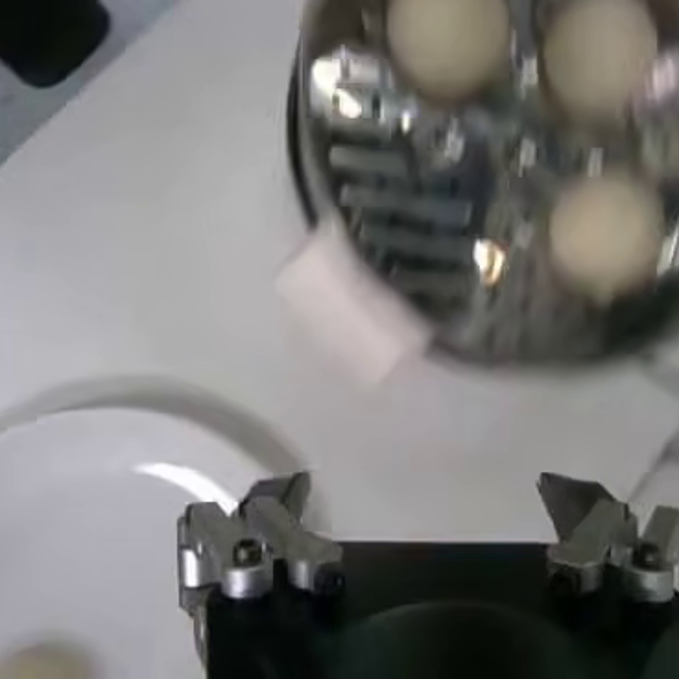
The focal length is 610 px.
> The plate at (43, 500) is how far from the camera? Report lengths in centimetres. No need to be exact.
45 cm
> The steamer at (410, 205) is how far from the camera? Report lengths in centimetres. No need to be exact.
38 cm
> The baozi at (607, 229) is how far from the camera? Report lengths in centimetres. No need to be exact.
37 cm
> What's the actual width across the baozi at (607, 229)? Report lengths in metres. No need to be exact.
0.07 m
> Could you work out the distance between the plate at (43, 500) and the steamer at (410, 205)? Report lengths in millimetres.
353 mm
